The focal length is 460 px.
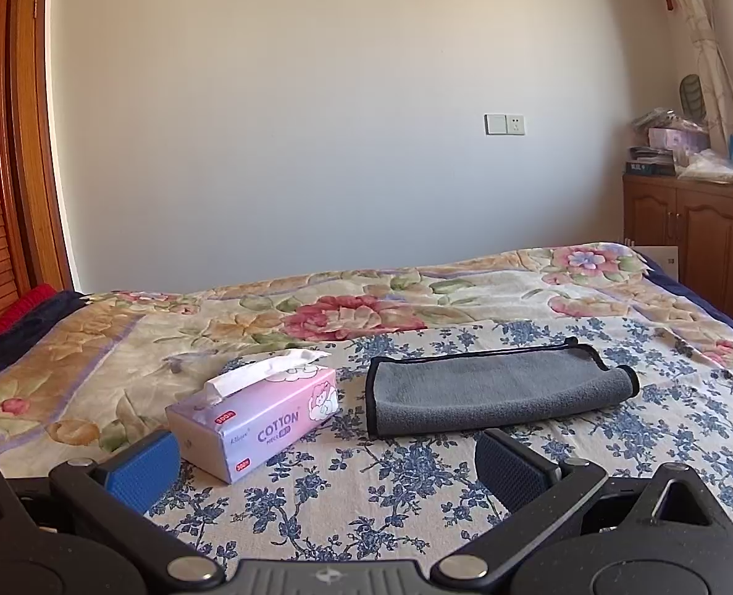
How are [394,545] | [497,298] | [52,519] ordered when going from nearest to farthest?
[52,519]
[394,545]
[497,298]

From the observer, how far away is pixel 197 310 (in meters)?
0.96

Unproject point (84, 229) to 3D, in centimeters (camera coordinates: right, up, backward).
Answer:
(-123.3, 31.8, -174.1)

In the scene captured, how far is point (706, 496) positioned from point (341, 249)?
1799 mm

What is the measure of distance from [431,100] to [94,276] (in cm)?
162.8

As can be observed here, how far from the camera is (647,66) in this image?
5.487ft

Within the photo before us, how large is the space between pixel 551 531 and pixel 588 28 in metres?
2.23

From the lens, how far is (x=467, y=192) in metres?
1.81

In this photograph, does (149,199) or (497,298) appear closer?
(497,298)

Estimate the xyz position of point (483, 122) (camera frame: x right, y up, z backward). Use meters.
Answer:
(0.481, 0.713, -1.740)

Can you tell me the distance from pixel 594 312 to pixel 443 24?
55.56 inches

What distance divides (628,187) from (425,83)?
1.00 metres

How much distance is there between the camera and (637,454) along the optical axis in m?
0.35

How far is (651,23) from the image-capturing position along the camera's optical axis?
1.61 metres

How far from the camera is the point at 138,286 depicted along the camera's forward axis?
1.83 m

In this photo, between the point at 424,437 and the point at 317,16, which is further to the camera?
the point at 317,16

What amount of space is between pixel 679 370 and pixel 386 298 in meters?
0.61

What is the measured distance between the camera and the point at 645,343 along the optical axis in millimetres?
591

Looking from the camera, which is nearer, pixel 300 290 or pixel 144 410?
pixel 144 410

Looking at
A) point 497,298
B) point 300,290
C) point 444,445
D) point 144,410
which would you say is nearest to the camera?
point 444,445

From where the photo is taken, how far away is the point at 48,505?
0.242 feet

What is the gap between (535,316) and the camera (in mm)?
783

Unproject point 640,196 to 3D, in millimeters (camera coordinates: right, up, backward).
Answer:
(1192, 451, -1712)
